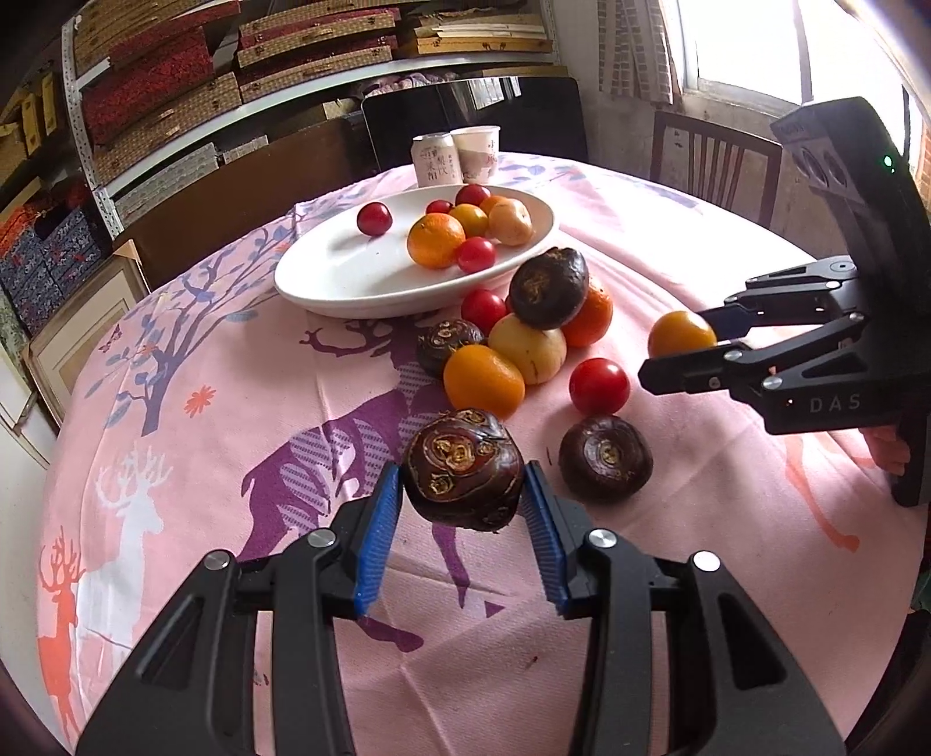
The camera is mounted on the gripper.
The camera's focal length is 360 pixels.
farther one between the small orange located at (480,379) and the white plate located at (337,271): white plate
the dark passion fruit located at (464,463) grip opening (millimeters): 40
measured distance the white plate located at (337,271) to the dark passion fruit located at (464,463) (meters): 0.269
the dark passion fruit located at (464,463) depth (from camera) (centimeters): 11.2
